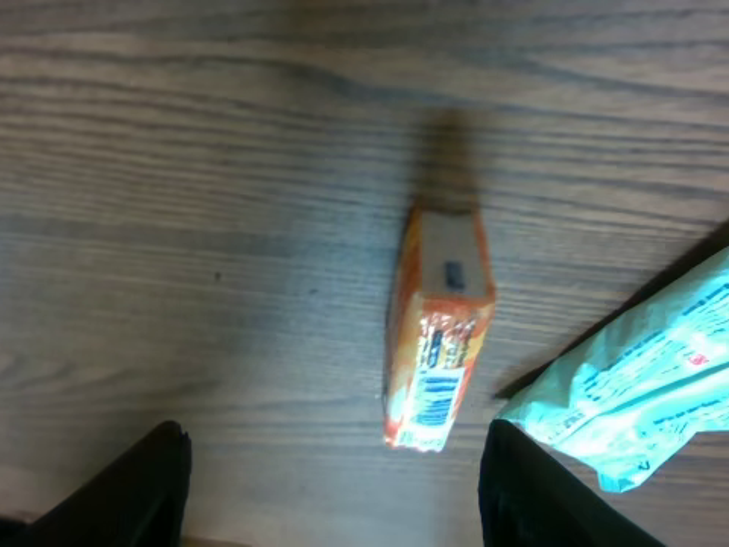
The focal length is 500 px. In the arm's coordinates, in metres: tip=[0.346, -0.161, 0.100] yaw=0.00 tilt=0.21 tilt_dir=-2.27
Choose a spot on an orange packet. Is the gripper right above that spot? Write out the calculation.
Orange packet: at (444, 294)
Where the gripper would land: (364, 200)
Gap right in the picture ≈ 0.027 m
Gap up in the picture ≈ -0.003 m
Picture right, in the arm's axes = (cos(yaw), sin(yaw)) = (cos(0.00), sin(0.00)) = (1.000, 0.000)
Picture up, in the arm's axes = (-sin(yaw), cos(yaw)) = (0.000, 1.000)
Move = gap right * picture right + gap up * picture up = 0.027 * (1.000, 0.000) + (-0.003) * (0.000, 1.000) = (0.027, -0.003) m
New position = tip + move = (0.346, -0.161) + (0.027, -0.003) = (0.373, -0.164) m
Length of the move = sqrt(0.027^2 + (-0.003)^2) = 0.027 m
Lined up (within 0.02 m)? 0.027 >= 0.02, so no
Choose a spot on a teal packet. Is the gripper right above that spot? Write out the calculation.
Teal packet: at (694, 366)
Where the gripper would land: (364, 200)
Gap right in the picture ≈ 0.124 m
Gap up in the picture ≈ -0.045 m
Picture right, in the arm's axes = (cos(yaw), sin(yaw)) = (cos(0.00), sin(0.00)) = (1.000, 0.000)
Picture up, in the arm's axes = (-sin(yaw), cos(yaw)) = (0.000, 1.000)
Move = gap right * picture right + gap up * picture up = 0.124 * (1.000, 0.000) + (-0.045) * (0.000, 1.000) = (0.124, -0.045) m
New position = tip + move = (0.346, -0.161) + (0.124, -0.045) = (0.470, -0.206) m
Length of the move = sqrt(0.124^2 + (-0.045)^2) = 0.132 m
Lined up (within 0.02 m)? 0.132 >= 0.02, so no
